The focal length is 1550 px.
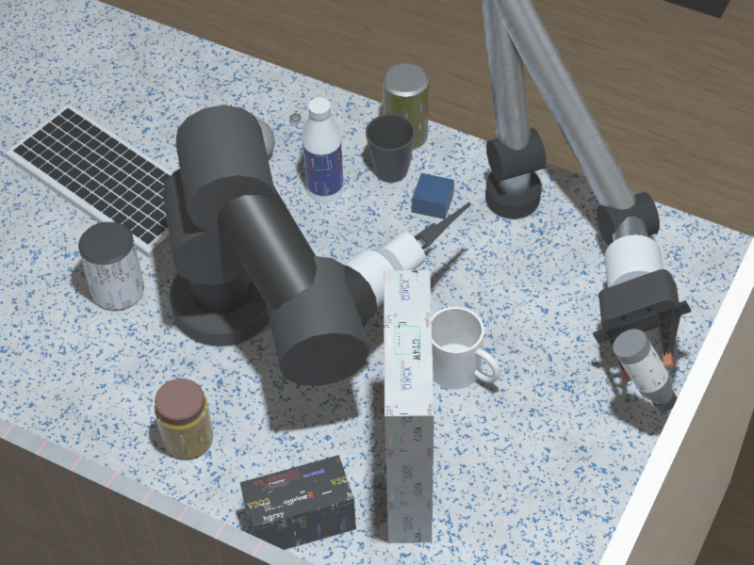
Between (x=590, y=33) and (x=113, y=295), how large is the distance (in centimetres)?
161.6

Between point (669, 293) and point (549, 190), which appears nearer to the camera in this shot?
point (669, 293)

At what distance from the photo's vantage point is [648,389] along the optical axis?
1.89 m

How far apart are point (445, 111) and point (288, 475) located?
150.5cm

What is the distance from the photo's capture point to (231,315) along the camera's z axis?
2078 mm

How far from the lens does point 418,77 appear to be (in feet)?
7.28

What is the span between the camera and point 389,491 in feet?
5.91

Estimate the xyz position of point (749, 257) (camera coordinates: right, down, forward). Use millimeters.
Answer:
(379, -25, 1571)

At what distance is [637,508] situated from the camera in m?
1.40

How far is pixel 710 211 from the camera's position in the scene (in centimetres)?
306.1

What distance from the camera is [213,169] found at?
72.80 inches

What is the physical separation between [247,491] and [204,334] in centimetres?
28.3

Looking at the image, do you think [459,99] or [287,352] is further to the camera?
[459,99]

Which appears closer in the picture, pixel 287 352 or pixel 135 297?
pixel 287 352

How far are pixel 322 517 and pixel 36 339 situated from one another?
50.7cm

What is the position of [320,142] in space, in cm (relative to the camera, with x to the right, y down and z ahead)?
(-7.8, -19.4, 214.0)

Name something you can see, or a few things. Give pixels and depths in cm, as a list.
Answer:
- keyboard [98,174]: 226.0 cm

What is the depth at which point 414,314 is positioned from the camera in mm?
1753
